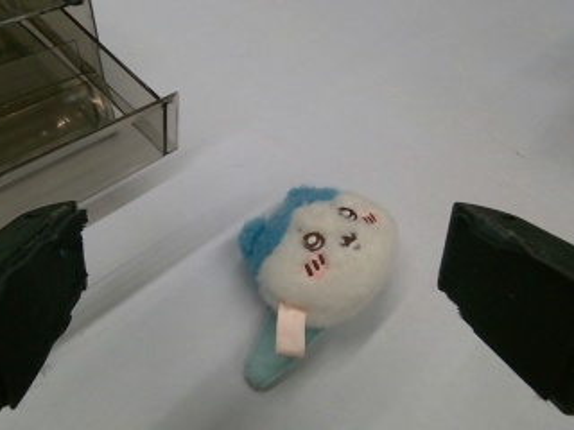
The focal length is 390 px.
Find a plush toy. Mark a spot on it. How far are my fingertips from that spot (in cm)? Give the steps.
Where the fingertips would meet: at (271, 222), depth ≈ 11.2 cm
Plush toy: at (316, 248), depth ≈ 14.5 cm
Ahead = object depth - fingertip depth = 14.5 - 11.2 = 3.3 cm
Right of the fingertips ≈ 2.0 cm
Down from the fingertips ≈ 1.0 cm
Total distance = sqrt(ahead^2 + right^2 + down^2) = sqrt(3.3^2 + 2.0^2 + 1.0^2) = 4.0 cm
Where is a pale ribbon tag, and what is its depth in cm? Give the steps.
Position in the image: (291, 316)
Edges: (289, 355), (292, 307)
Size in the image = sqrt((292 - 289)^2 + (355 - 307)^2) = 48 px
Actual size ≈ 1.7 cm
Depth = focal length * actual size / size in the image = 390 * 1.7 / 48 = 13.8 cm
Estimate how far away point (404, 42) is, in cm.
30.2
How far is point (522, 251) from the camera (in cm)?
7.2
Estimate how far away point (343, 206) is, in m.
0.16
